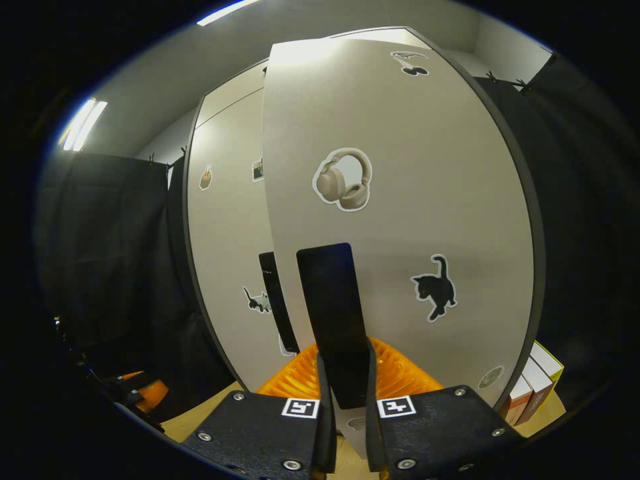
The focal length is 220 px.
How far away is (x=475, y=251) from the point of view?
0.14 meters

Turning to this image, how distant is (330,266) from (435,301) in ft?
0.33

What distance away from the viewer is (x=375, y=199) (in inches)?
6.27

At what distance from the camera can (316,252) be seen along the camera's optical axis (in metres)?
0.12

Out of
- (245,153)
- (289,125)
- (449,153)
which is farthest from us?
(245,153)

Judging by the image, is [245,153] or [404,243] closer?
[404,243]

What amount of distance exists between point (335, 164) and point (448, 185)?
0.10 metres

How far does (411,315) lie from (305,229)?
0.12 metres

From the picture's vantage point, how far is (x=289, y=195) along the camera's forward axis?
176 mm

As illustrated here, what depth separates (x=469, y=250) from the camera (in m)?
0.14

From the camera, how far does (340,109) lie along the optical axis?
161 millimetres

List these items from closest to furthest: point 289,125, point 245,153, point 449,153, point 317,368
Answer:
point 317,368 → point 449,153 → point 289,125 → point 245,153

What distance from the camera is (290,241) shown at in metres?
0.18

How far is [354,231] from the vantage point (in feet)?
0.54

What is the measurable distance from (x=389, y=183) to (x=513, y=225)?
120 mm

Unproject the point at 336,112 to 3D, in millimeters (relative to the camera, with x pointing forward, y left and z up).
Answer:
(162, -11, 132)

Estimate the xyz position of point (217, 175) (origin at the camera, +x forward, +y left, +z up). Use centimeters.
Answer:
(23.7, 13.3, 9.2)

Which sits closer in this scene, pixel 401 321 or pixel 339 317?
pixel 339 317

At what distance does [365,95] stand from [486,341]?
0.29m

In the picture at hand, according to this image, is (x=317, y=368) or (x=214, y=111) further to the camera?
(x=214, y=111)

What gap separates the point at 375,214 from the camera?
160 mm

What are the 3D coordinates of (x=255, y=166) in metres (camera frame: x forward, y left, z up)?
(0.214, 0.072, 0.091)

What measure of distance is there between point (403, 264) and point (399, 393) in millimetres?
109
